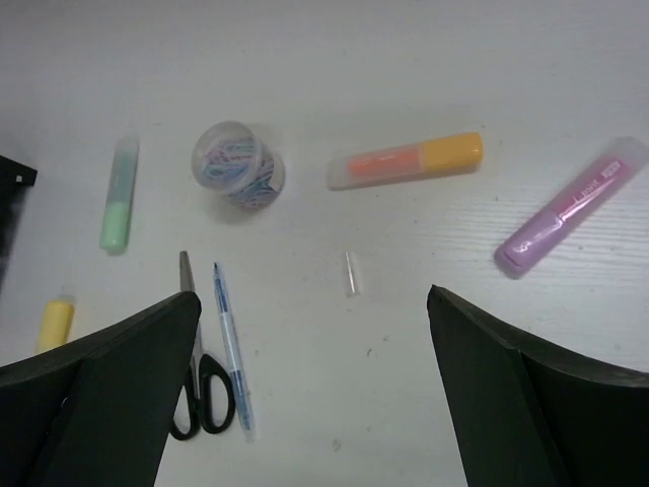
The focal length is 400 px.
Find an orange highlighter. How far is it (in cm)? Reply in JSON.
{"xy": [451, 154], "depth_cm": 29.0}
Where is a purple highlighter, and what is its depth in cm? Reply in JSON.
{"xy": [625, 156], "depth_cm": 25.8}
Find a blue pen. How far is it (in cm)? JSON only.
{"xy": [241, 400], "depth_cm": 30.9}
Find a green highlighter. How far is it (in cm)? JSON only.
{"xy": [114, 240], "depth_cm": 37.3}
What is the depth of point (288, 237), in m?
0.334
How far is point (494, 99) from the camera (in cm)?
30.6
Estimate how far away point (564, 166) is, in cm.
27.9
